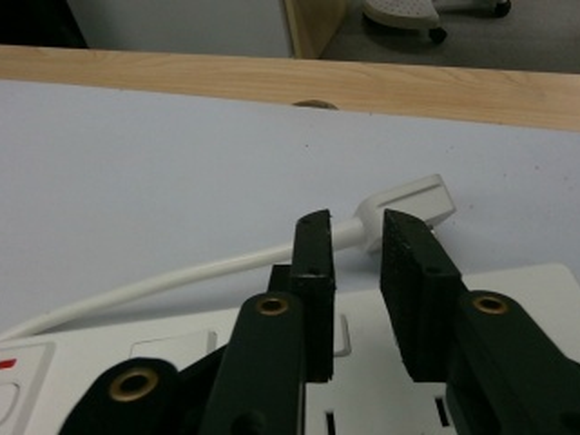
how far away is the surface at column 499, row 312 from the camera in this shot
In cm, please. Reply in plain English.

The depth is 6.5 cm.

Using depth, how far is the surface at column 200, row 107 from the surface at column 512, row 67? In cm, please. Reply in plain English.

Estimated: 142.5 cm.

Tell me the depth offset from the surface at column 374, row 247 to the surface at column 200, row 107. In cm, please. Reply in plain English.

The surface at column 200, row 107 sits 12.6 cm further back.

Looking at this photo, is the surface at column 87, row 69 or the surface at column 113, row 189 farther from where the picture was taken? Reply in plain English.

The surface at column 87, row 69 is deeper.

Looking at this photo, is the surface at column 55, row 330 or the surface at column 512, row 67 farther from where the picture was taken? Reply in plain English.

The surface at column 512, row 67 lies farther out.

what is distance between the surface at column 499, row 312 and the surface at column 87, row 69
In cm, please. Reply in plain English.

It comes to 44.8 cm.

